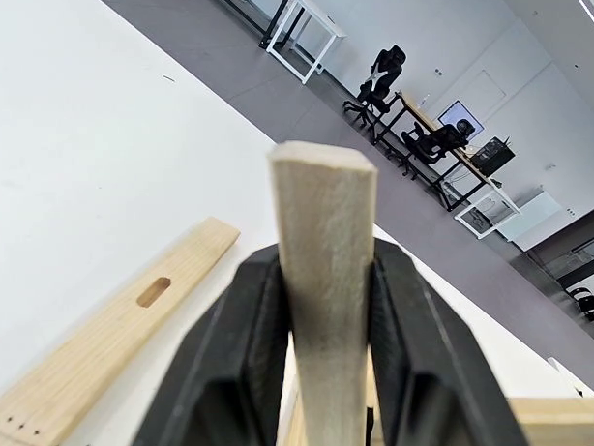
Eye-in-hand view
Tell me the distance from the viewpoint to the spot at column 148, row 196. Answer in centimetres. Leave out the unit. 32.4
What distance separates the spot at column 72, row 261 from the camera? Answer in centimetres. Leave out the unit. 23.8
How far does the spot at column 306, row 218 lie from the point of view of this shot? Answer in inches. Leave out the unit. 2.6
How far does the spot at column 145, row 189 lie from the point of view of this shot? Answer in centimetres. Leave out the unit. 32.9
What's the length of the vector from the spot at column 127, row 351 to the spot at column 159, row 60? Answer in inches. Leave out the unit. 19.3
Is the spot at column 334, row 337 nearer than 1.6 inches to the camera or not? No.
